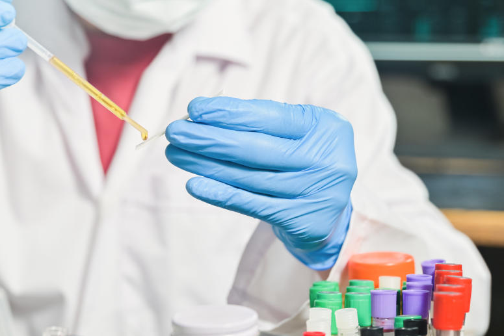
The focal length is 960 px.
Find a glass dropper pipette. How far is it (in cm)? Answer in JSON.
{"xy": [51, 58], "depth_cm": 70.5}
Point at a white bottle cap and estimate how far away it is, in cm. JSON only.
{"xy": [215, 325], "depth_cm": 56.1}
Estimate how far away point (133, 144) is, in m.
0.916
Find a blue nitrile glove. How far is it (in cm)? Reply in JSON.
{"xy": [272, 168], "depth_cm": 69.9}
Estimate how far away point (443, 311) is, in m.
0.583
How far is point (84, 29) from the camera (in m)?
0.958
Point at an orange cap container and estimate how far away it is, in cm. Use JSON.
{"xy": [380, 266], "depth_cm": 67.7}
